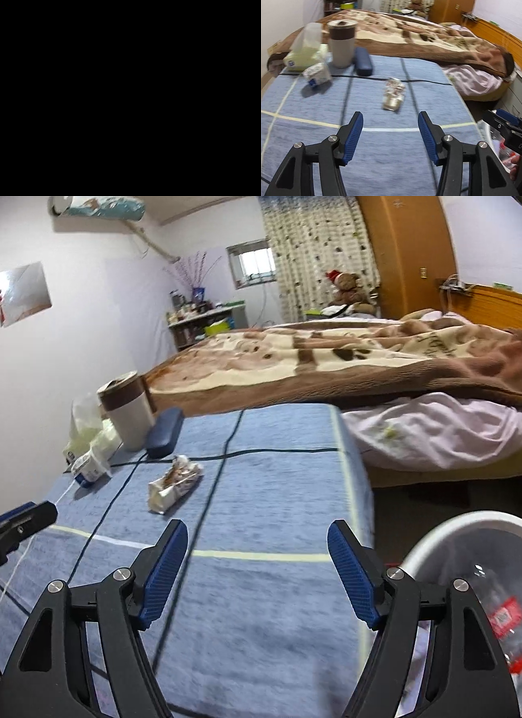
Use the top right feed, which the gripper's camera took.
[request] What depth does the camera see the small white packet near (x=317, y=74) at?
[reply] Roughly 10 inches.
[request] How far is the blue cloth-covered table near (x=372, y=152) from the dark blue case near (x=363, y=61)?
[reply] It's about 10 inches.
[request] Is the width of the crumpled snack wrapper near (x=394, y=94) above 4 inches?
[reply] no
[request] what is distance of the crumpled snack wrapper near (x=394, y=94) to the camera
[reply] 10 inches, roughly.
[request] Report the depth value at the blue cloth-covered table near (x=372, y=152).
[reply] Roughly 7 inches from the viewpoint.
